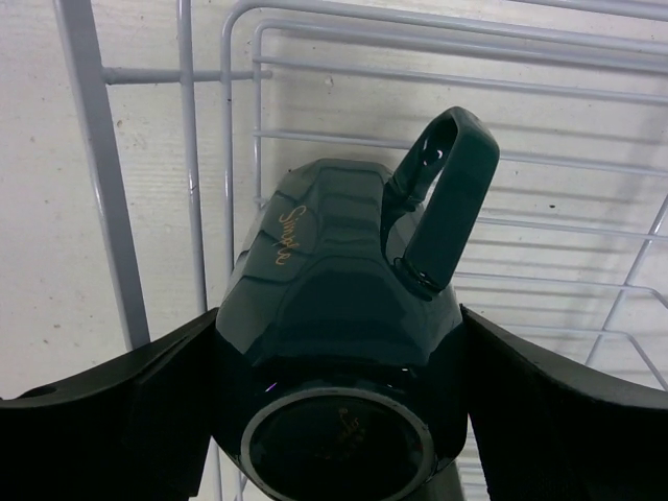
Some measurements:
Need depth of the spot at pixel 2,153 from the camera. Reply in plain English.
Estimated at 19.7 cm.

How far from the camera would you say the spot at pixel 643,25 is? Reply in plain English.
The depth is 17.7 cm.

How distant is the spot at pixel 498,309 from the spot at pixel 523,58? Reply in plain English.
Just about 13.5 cm.

